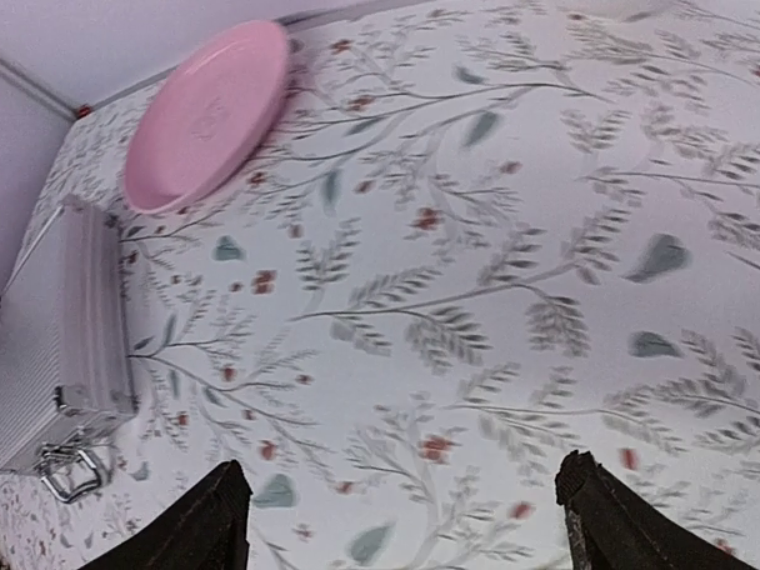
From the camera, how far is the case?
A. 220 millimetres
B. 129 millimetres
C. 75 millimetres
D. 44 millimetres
A
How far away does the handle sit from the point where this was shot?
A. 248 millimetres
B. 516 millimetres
A
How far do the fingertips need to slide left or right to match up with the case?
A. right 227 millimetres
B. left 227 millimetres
B
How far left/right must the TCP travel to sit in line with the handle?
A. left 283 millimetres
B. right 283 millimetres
A
